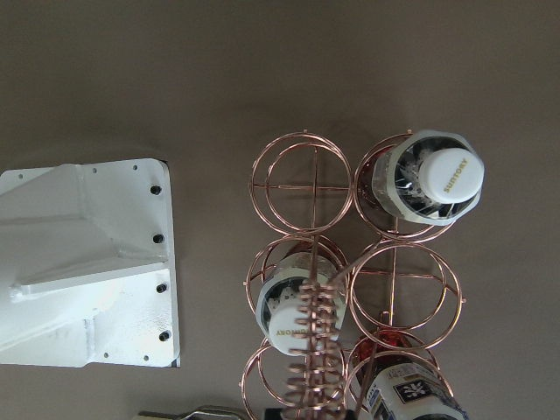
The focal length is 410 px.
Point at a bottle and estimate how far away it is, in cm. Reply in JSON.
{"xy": [426, 178], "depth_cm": 26.0}
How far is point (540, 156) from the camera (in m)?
0.396
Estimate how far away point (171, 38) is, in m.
0.490
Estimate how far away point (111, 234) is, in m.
0.503
